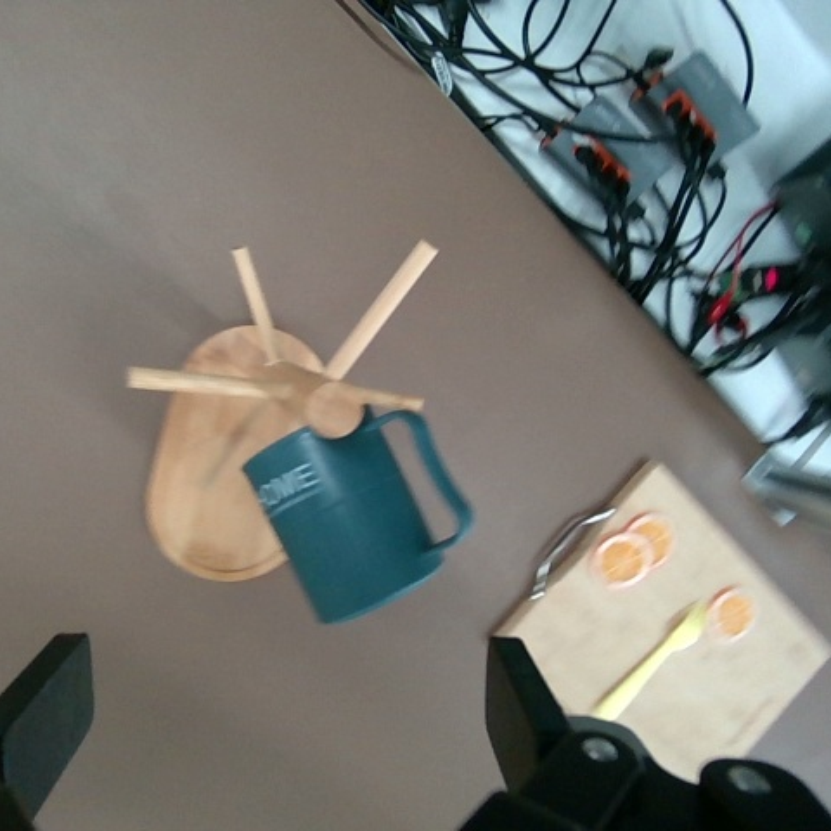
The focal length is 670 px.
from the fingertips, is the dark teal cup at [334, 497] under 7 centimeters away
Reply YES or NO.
NO

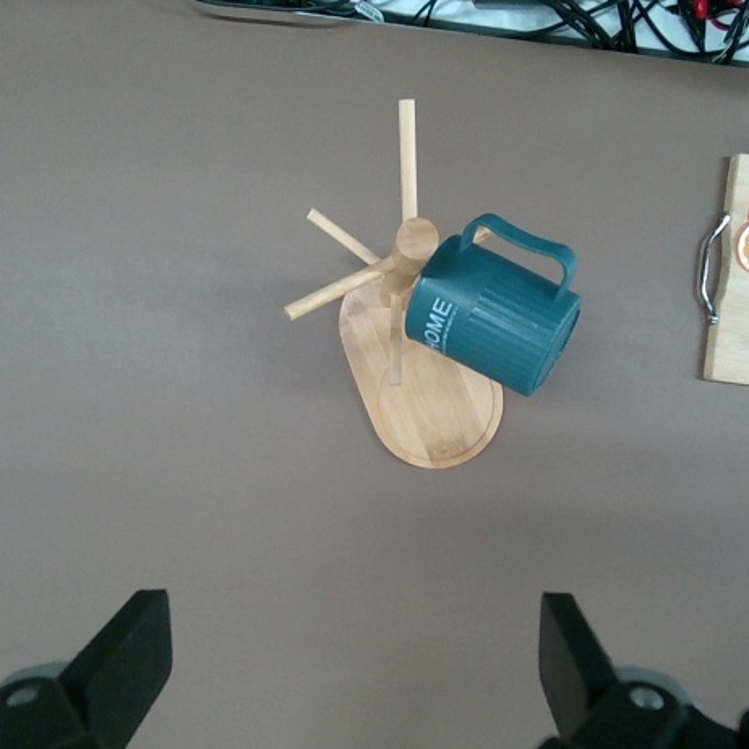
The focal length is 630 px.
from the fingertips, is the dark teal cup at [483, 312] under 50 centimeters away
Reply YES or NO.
YES

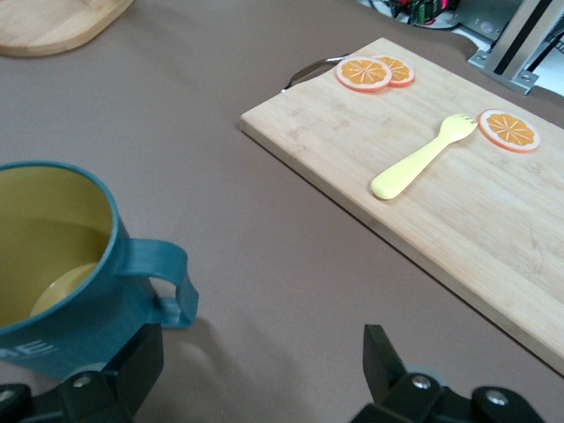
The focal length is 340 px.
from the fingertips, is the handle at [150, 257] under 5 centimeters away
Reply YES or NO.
NO

